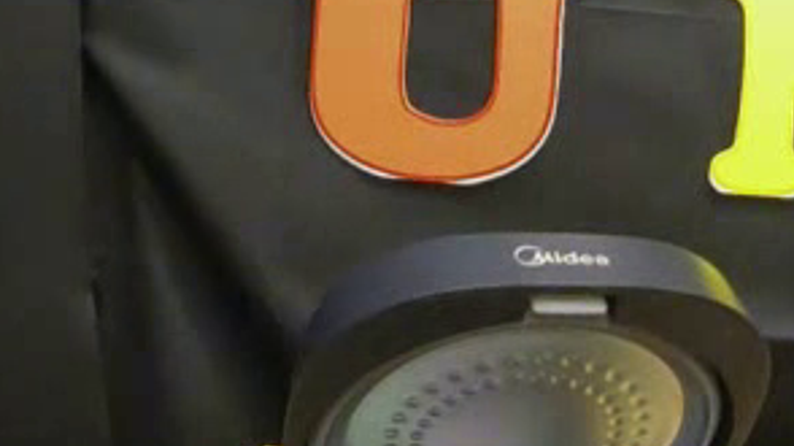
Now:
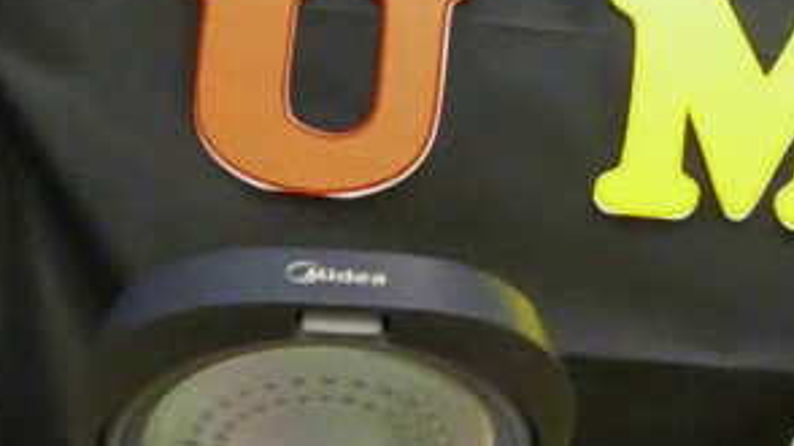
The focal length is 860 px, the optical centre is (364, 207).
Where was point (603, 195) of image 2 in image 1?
[719, 176]
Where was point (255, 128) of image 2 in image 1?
[372, 117]
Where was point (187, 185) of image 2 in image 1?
[306, 175]
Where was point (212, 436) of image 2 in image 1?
[413, 423]
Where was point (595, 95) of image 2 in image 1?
[707, 78]
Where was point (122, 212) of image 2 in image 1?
[240, 204]
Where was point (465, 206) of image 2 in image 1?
[586, 190]
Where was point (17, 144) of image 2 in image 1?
[129, 140]
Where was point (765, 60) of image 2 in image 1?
out of view
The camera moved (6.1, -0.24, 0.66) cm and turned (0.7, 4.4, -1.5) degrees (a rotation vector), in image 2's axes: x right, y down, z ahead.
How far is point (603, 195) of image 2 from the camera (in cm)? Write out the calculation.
In image 1: (719, 176)
Lens distortion: too large to triangulate
Estimated depth ≈ 88.5 cm
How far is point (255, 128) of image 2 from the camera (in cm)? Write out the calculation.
In image 1: (372, 117)
Lens distortion: too large to triangulate
Estimated depth ≈ 93.6 cm
